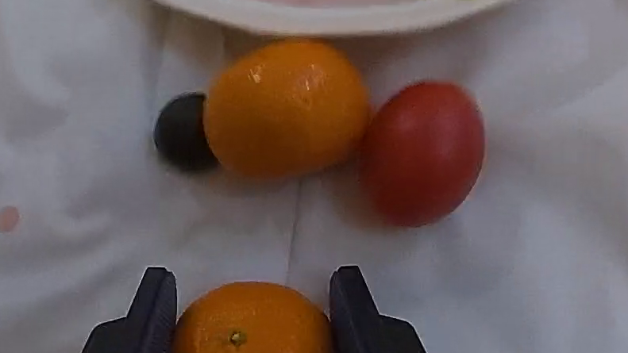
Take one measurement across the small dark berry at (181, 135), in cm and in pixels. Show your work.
Actual size ≈ 2.3 cm
Opposite edges: (174, 97), (189, 172)
Size in the image = √((189 - 174)² + (172 - 97)²) = 76 px
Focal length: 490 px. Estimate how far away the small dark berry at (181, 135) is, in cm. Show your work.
Distance from the camera = focal length × actual size / size in the image = 490 × 2.3 / 76 = 14.8 cm
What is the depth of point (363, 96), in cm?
12.0
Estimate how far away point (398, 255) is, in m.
0.125
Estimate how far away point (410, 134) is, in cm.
11.5
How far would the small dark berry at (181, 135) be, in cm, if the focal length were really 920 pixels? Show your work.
Distance from the camera = focal length × actual size / size in the image = 920 × 2.3 / 76 = 27.8 cm
